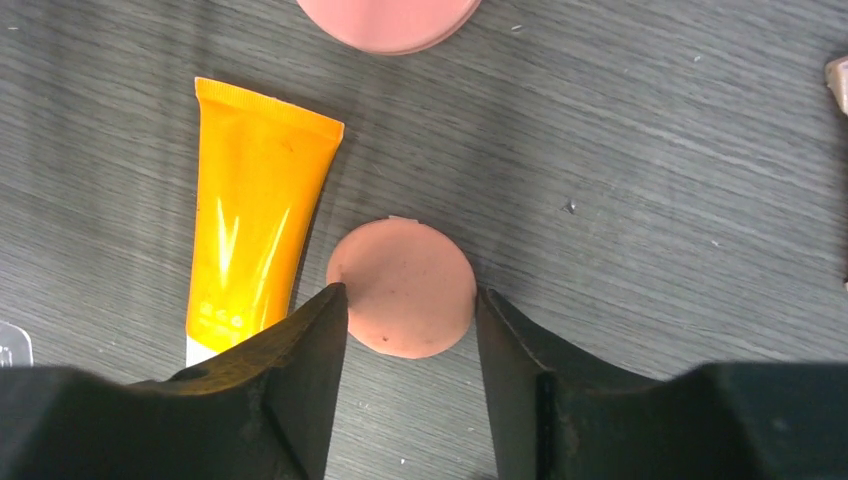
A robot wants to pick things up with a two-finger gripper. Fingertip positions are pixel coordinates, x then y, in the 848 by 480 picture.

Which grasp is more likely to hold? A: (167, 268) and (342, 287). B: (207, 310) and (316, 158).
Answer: A

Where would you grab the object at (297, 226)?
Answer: [[153, 205], [361, 279]]

